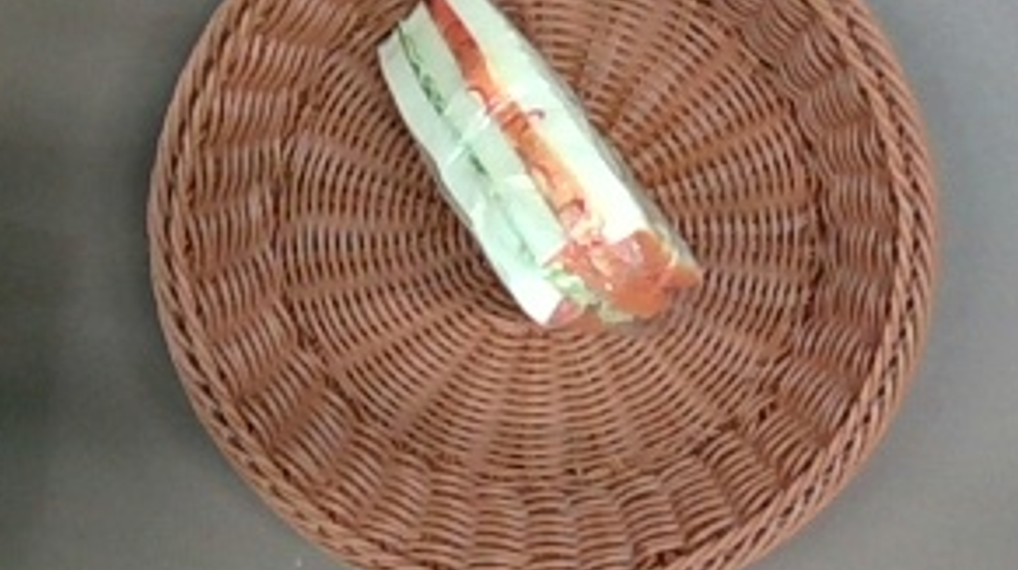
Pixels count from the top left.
Accounting for perspective, the smaller of the basket seen at (348, 393) and the sandwich is the sandwich.
Sliding the basket seen at (348, 393) over to the sandwich would move it in the image in this vertical direction: up.
The photo shows the sandwich, relative to the basket seen at (348, 393), on the right.
